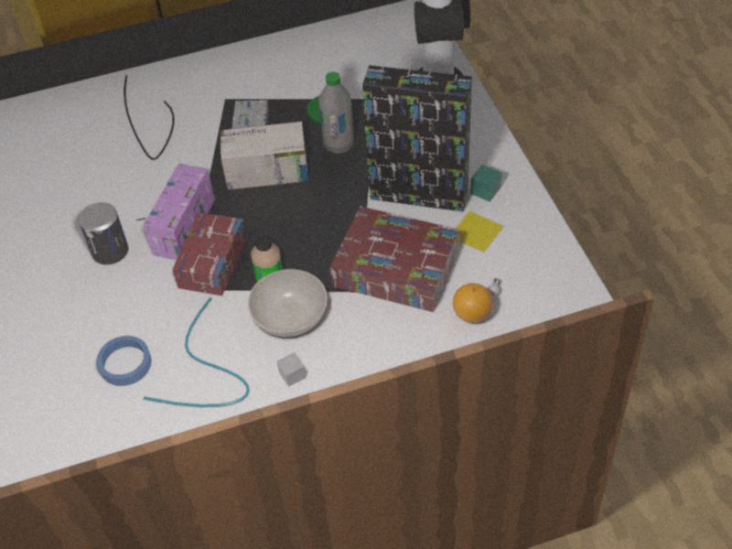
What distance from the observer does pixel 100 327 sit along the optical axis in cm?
202.3

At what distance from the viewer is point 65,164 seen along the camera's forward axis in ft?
7.553

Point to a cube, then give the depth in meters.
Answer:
(291, 369), 1.897 meters

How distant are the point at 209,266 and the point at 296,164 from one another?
31.1 cm

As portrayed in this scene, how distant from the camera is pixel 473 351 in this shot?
179.9cm

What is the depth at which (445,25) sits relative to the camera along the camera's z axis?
7.226 ft

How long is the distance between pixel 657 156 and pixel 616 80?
0.358m

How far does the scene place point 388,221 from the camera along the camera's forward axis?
81.53 inches

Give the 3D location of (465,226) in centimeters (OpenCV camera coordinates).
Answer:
(19.6, -9.5, 213.1)

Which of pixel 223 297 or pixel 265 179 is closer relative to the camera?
pixel 223 297

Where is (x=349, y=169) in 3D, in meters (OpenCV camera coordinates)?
(-0.035, -0.218, 2.248)

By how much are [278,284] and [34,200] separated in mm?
589

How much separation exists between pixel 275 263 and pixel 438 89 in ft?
1.436

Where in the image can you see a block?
(486, 183)

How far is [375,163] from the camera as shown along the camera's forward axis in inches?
82.90

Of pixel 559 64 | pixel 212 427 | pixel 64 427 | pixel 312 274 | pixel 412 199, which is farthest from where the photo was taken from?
pixel 559 64

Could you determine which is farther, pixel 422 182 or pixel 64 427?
pixel 422 182

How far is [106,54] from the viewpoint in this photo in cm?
244.1

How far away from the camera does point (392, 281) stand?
1.979 meters
